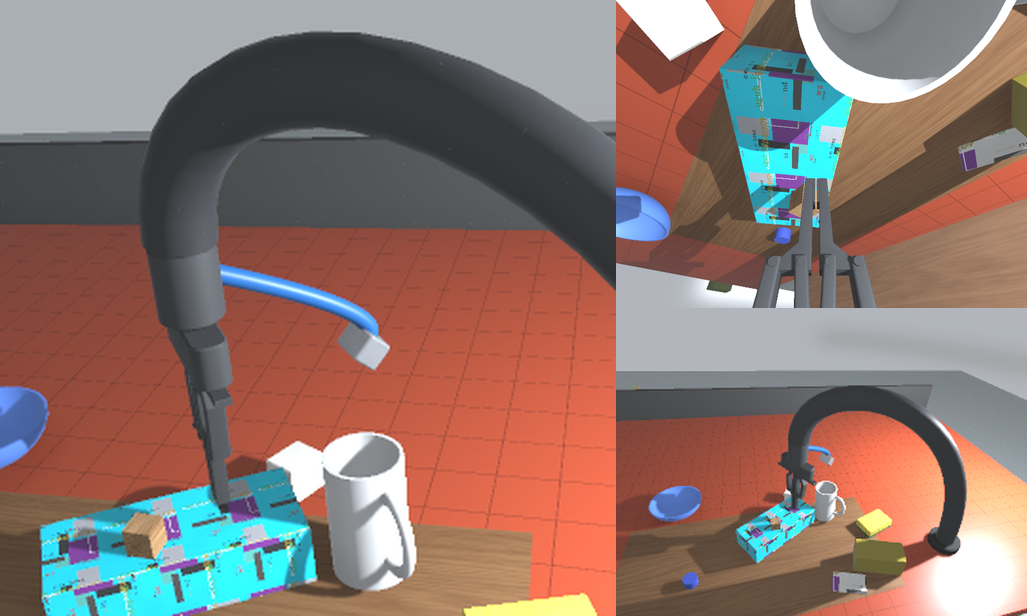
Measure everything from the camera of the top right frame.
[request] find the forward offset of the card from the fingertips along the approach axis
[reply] The card: 8 centimetres.
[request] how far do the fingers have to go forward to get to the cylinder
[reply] About 8 centimetres, forward only.
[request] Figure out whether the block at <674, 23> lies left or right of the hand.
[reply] Hmm, left.
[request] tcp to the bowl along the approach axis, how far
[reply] Something like 9 centimetres.
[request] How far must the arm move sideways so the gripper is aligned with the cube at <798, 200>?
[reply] It comes to 2 centimetres to the left.
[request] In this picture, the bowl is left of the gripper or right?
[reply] Left, no doubt.
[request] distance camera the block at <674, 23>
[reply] Its depth is about 12 centimetres.
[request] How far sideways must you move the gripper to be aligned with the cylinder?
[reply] Looks like 7 centimetres to the left.
